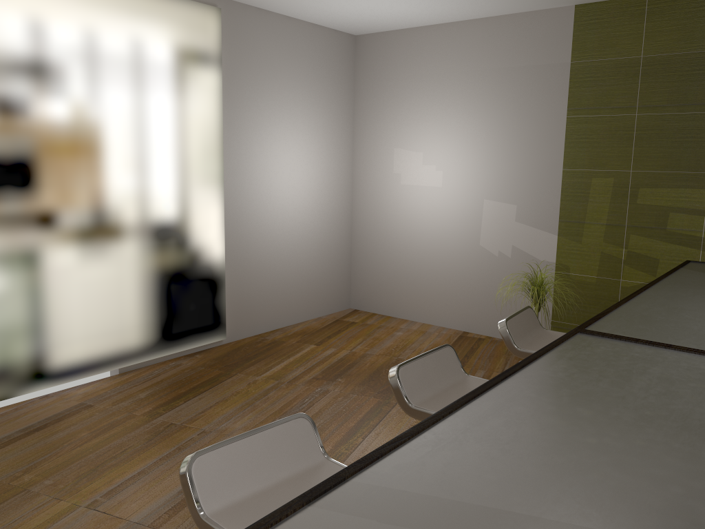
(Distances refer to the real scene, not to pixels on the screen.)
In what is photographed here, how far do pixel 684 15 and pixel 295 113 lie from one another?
310cm

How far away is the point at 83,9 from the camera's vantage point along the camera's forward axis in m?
3.84

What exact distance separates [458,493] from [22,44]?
12.6ft

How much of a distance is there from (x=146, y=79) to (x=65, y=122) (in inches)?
26.9

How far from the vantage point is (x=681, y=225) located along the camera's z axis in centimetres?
444

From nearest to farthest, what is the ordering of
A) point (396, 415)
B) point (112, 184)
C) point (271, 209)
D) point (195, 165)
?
point (396, 415) → point (112, 184) → point (195, 165) → point (271, 209)

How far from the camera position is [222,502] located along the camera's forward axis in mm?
1401

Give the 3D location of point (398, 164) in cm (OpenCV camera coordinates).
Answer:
(45, -96, 587)

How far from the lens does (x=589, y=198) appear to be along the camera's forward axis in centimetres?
482

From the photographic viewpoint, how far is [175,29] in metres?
4.38

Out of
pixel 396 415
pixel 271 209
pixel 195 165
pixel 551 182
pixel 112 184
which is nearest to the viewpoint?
pixel 396 415

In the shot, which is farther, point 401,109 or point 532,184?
point 401,109

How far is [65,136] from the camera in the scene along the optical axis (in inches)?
151

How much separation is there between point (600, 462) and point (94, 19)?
409 cm

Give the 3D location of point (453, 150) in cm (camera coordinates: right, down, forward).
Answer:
(91, -103, 550)

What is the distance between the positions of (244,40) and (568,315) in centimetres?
345

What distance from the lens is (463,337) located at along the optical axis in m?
5.46

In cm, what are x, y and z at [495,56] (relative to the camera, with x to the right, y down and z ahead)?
(121, -175, 515)

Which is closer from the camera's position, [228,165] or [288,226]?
[228,165]

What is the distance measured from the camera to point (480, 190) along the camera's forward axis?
538 centimetres

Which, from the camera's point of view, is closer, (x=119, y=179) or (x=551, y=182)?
(x=119, y=179)

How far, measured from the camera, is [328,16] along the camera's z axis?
5.26 m

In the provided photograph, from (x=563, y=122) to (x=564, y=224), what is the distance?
808mm
